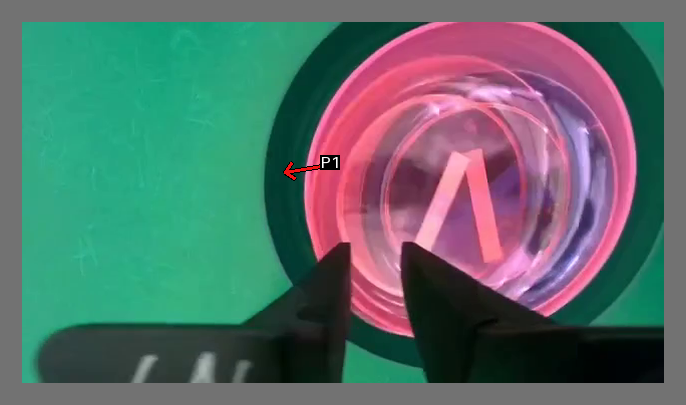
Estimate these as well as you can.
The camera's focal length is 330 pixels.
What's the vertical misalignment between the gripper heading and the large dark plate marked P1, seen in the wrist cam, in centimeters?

up 0.2 centimeters

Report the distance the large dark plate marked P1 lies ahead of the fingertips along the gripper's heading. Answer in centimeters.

11.4 centimeters

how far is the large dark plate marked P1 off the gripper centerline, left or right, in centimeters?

left 5.1 centimeters

